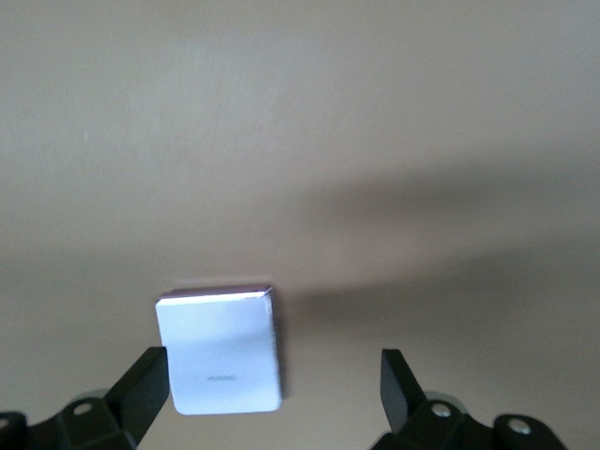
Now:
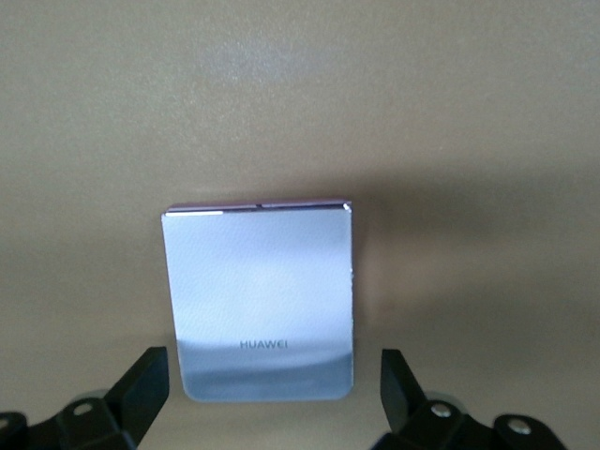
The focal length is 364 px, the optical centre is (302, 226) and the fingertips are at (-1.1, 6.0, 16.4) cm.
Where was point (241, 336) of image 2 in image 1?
[207, 373]
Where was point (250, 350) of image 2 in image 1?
[214, 382]
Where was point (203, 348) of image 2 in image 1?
[184, 381]
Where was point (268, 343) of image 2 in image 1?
[225, 377]
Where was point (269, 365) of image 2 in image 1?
[226, 391]
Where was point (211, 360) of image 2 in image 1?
[190, 388]
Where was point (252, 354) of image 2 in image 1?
[215, 384]
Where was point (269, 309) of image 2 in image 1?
[223, 357]
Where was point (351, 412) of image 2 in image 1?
[287, 418]
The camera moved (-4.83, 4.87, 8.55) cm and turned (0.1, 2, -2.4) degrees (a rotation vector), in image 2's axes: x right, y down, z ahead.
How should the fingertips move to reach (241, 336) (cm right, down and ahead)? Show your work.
Match in image 1: (207, 373)
Lens distortion: small
Without the rotation = (207, 373) rotated by (-0.1, -2, 2.4) degrees = (187, 371)
Shift in x = 187 - 241 = -54 px
Pixels from centre = 187 - 302 = -115 px
Depth = (focal length * move right - pixels from centre * move ahead) / shift = (364 * (-4.83) - (-115) * 8.55) / (-54) = (-1758.12 - (-983.25)) / (-54) = -774.87 / (-54) = 14.3 cm
Right of the camera = (x - centre x) * depth / focal length = (241 - 302) * 14.3 / 364 = -2.4 cm
Down from the camera = (y - centre y) * depth / focal length = (336 - 226) * 14.3 / 364 = 4.3 cm
From the fingertips = (right, down, depth) - fingertips = (-2.4, 4.3, 14.3) - (-1.1, 6.0, 16.4) = (-1.3, -1.7, -2.1) cm
Would closing now pinch that exact spot? no
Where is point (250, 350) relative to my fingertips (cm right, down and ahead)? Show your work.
Match in image 1: (214, 382)
Lens distortion: small
Without the rotation = (214, 382) rotated by (-0.1, -2, 2.4) degrees = (194, 380)
Shift in x = 194 - 250 = -56 px
Pixels from centre = 194 - 302 = -108 px
Depth = (focal length * move right - pixels from centre * move ahead) / shift = (364 * (-4.83) - (-108) * 8.55) / (-56) = (-1758.12 - (-923.4)) / (-56) = -834.72 / (-56) = 14.9 cm
Right of the camera = (x - centre x) * depth / focal length = (250 - 302) * 14.9 / 364 = -2.1 cm
Down from the camera = (y - centre y) * depth / focal length = (350 - 226) * 14.9 / 364 = 5.1 cm
From the fingertips = (right, down, depth) - fingertips = (-2.1, 5.1, 14.9) - (-1.1, 6.0, 16.4) = (-1.0, -0.9, -1.5) cm
Would closing now pinch that exact spot? maybe
